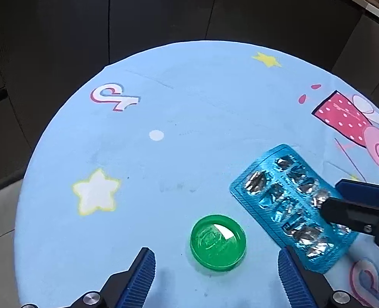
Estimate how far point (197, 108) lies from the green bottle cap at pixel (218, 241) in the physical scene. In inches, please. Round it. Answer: 6
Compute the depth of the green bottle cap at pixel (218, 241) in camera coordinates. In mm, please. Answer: 148
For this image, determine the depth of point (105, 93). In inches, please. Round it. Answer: 9
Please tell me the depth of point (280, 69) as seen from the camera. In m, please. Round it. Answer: 0.34
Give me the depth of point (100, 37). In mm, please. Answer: 602
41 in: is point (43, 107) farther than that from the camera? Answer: Nope.
